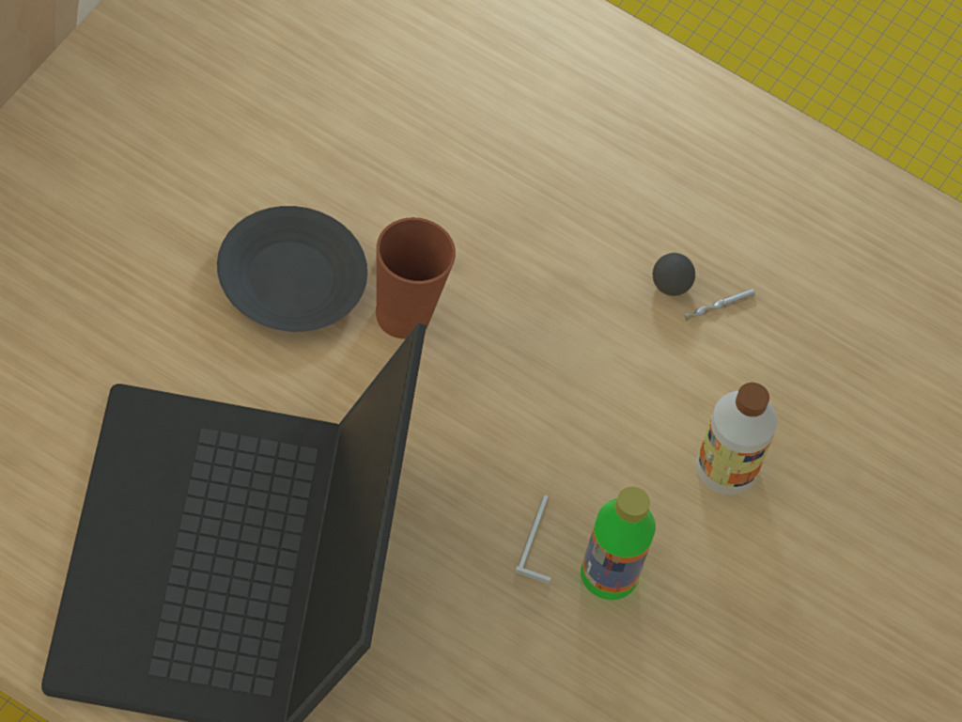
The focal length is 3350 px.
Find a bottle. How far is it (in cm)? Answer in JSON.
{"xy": [737, 440], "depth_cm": 312.1}
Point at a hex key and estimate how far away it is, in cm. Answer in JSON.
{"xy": [530, 544], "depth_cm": 313.5}
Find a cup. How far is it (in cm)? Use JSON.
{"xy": [411, 274], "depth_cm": 324.5}
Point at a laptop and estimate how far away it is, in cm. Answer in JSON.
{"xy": [230, 553], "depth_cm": 308.2}
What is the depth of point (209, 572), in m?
3.069
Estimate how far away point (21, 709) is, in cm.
366.5
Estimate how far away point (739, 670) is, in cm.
309.9
